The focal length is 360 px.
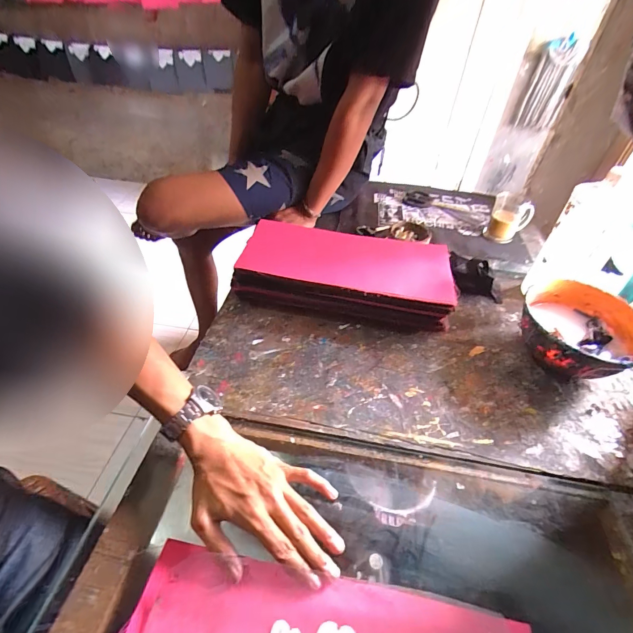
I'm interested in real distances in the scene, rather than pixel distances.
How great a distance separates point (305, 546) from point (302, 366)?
231 mm

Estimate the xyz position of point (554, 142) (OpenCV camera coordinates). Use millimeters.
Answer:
(576, -421, 865)

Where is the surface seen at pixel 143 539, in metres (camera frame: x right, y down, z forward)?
(-0.175, 0.225, 0.362)

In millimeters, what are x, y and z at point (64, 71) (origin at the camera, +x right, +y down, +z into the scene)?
(-1228, -1193, 1743)

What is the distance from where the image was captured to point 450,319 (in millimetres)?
598

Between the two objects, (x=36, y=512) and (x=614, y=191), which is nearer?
(x=36, y=512)

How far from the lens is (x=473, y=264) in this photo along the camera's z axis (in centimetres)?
65.8

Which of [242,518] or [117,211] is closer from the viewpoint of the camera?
[242,518]

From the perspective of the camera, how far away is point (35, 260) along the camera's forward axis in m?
2.121

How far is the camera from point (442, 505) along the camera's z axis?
0.396 meters

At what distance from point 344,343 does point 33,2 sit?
2.343 metres

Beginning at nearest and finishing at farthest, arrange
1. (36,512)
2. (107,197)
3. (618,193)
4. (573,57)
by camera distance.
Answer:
1. (36,512)
2. (618,193)
3. (573,57)
4. (107,197)

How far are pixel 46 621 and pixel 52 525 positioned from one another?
3.26 inches

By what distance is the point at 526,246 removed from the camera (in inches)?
29.82

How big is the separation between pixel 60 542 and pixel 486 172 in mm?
1882

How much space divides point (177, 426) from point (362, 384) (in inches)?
9.72

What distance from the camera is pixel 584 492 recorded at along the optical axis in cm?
41.5

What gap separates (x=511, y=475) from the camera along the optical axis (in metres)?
0.424

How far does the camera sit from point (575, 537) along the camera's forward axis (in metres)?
0.380

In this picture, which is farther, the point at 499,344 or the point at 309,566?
the point at 499,344

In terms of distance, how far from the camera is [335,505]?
1.281ft

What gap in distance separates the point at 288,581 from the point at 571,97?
1.050 meters

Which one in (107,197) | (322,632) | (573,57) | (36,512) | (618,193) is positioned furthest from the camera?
(107,197)
